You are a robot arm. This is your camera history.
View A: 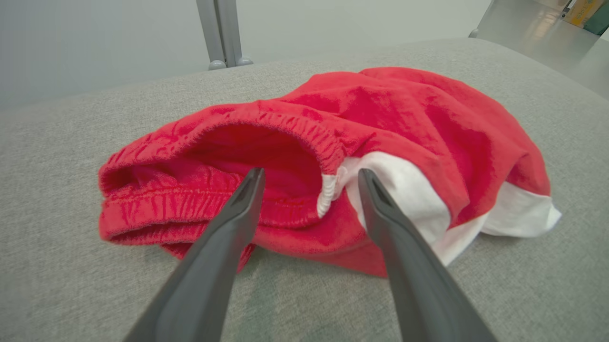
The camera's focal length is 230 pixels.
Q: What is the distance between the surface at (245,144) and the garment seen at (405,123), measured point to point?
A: The distance is about 94 mm.
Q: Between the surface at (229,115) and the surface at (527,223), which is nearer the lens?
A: The surface at (229,115) sits closer.
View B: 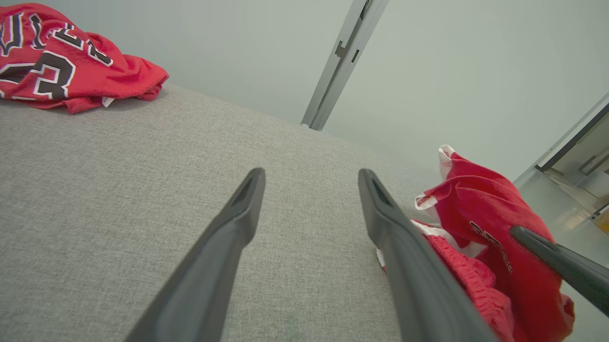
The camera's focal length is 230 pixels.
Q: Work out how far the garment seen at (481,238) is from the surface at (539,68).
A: About 885 mm apart.
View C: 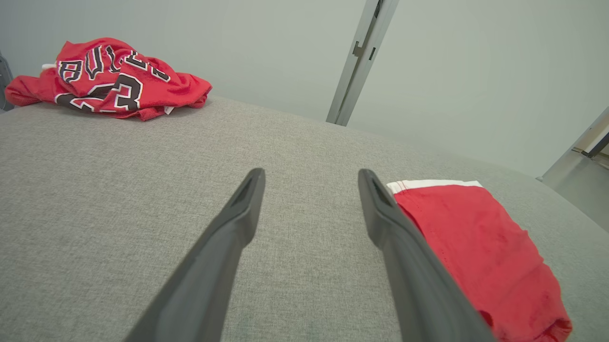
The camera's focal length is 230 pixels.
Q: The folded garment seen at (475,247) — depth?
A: That's 205 mm.
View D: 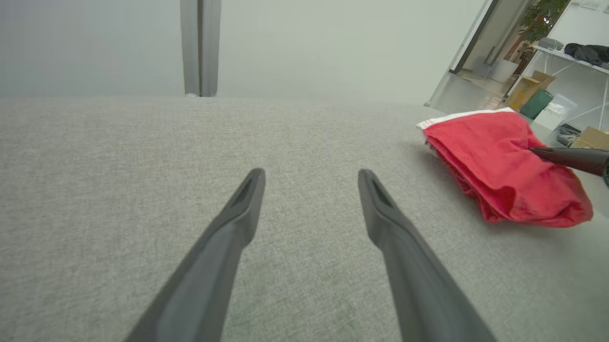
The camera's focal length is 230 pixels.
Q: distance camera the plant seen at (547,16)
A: That's 2880 mm.
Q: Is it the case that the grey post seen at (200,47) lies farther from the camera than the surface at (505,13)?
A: No.
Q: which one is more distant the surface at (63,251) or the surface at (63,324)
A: I think the surface at (63,251).
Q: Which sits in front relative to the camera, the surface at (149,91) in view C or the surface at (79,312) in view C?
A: The surface at (79,312) in view C, I think.
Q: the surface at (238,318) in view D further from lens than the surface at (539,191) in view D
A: No.
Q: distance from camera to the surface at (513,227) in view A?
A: The camera is 135 mm from the surface at (513,227) in view A.
